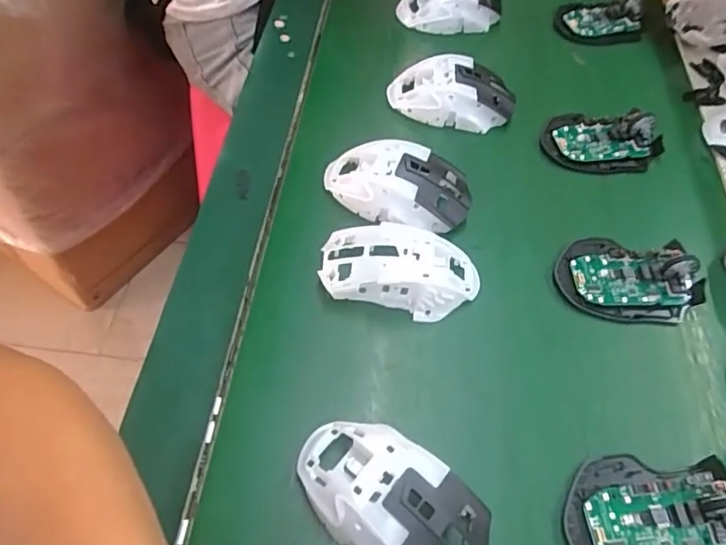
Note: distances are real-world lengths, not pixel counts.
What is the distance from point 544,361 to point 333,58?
0.39 m

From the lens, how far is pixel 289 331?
0.39 meters

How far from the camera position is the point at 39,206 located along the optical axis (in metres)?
0.93

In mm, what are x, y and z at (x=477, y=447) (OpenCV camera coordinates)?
(73, 110, 346)

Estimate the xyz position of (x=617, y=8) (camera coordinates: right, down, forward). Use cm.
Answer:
(29.1, -30.1, 61.4)

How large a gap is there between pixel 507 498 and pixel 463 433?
4.6 cm

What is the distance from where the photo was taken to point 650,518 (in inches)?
12.50

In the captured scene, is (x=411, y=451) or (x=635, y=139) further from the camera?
(x=635, y=139)

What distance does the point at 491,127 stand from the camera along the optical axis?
0.51 metres

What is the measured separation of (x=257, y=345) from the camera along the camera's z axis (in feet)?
1.25

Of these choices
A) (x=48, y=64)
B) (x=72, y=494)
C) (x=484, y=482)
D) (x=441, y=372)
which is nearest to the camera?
(x=72, y=494)

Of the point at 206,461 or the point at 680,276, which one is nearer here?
the point at 206,461

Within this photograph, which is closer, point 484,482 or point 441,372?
point 484,482

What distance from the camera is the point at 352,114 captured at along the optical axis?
534 mm

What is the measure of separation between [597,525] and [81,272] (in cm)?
110.9

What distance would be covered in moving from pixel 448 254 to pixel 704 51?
1.468ft

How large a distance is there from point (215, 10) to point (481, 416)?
0.64 m

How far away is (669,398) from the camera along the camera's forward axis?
371 mm

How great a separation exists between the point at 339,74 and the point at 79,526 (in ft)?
1.56

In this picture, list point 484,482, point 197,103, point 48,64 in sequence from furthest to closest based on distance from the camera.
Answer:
1. point 197,103
2. point 48,64
3. point 484,482

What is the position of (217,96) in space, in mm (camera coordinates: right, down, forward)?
(-209, -254, 816)

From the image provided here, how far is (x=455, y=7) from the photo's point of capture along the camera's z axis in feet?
1.86

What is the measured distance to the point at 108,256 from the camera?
1.18 m
